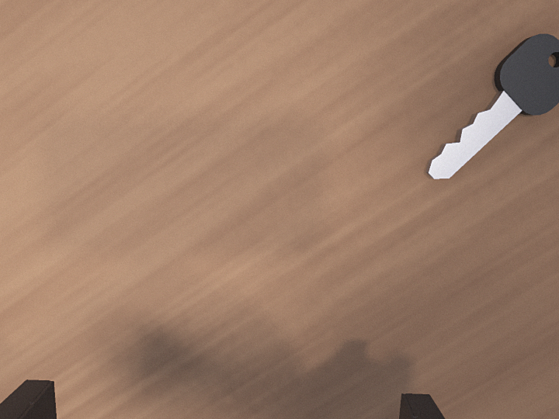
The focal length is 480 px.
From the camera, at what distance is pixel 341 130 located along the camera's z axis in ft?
0.44

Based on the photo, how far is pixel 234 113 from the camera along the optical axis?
0.437ft

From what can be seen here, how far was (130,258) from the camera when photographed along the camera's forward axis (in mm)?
141

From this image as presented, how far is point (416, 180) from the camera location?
13.6 cm

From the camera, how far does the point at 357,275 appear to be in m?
0.14

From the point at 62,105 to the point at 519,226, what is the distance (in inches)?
5.29

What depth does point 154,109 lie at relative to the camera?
134 mm

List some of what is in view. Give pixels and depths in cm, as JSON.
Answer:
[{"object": "key", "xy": [516, 95], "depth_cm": 12.7}]

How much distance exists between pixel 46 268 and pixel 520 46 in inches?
5.79

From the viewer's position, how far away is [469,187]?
13.6 centimetres

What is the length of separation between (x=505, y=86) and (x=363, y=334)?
0.08 m

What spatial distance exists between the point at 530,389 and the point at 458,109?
89mm

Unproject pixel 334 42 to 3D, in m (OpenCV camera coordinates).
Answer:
(0.015, -0.045, 0.129)

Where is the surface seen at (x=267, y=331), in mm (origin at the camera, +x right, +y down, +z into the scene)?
(-4, 37, 144)

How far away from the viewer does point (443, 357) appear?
14.5 centimetres
